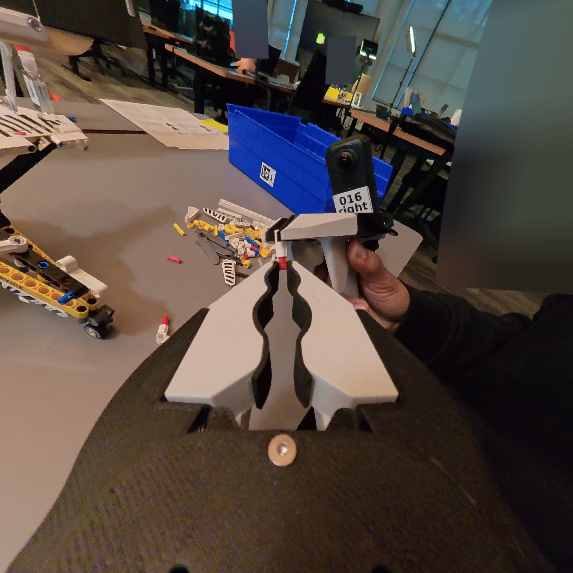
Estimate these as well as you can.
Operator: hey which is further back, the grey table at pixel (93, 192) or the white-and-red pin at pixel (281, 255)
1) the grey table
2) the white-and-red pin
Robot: 1
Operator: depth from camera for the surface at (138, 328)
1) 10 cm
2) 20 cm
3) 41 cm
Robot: 2
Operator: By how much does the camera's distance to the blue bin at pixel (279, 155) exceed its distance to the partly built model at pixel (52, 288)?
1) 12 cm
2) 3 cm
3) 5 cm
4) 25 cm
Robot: 4
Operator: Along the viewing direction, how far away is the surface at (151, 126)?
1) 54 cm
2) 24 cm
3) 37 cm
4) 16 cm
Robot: 1
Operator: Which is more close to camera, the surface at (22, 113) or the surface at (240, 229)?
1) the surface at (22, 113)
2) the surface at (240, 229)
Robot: 2
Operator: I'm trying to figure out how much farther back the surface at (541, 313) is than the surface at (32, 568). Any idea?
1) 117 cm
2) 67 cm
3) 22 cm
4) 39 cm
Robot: 3
